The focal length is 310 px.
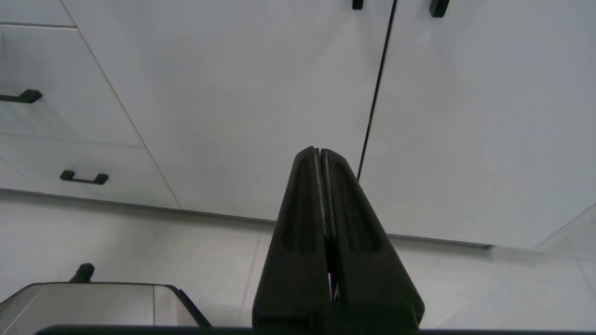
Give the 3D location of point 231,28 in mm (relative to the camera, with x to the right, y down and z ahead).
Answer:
(-75, -162, 351)

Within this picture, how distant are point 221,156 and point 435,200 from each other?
1.339ft

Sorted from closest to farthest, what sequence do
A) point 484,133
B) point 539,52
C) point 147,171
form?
1. point 539,52
2. point 484,133
3. point 147,171

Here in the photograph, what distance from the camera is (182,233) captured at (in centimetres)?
79.6

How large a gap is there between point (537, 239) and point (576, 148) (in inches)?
11.28

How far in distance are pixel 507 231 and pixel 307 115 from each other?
0.514 metres

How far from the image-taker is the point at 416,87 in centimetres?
38.5

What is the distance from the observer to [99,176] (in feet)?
2.106

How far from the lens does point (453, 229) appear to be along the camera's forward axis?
0.651 m

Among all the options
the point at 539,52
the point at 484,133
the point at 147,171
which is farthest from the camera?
the point at 147,171

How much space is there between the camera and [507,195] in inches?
21.08

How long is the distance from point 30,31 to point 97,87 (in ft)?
0.315

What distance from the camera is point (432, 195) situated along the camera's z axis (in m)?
0.563

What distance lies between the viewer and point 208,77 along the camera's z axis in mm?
411

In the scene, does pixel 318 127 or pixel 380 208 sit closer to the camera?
pixel 318 127

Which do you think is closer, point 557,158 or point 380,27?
point 380,27

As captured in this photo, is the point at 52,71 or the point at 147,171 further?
the point at 147,171

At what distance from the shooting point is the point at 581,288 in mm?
702

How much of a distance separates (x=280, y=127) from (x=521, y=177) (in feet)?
1.324

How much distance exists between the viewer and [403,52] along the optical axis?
350 millimetres

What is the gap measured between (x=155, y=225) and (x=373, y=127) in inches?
25.49

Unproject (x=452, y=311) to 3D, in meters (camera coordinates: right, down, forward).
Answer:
(0.351, 0.322, 0.673)

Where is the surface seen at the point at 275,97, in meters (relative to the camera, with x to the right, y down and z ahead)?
(-0.029, -0.099, 0.425)
